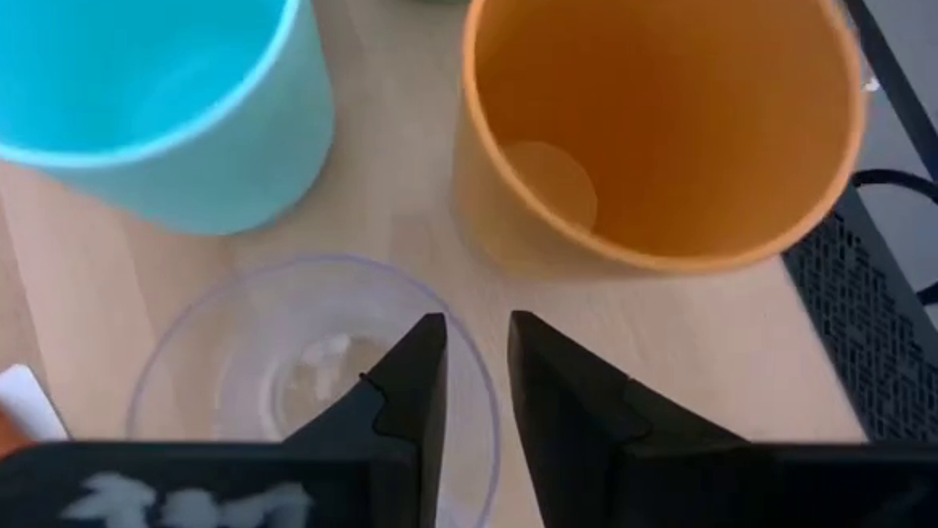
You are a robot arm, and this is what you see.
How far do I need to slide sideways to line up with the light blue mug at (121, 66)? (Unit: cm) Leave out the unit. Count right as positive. -11.5
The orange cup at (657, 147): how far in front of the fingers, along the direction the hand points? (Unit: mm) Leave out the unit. 58
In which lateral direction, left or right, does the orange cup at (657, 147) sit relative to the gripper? right
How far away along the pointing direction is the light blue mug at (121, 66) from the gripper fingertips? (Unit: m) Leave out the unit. 0.090
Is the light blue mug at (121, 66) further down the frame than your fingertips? no
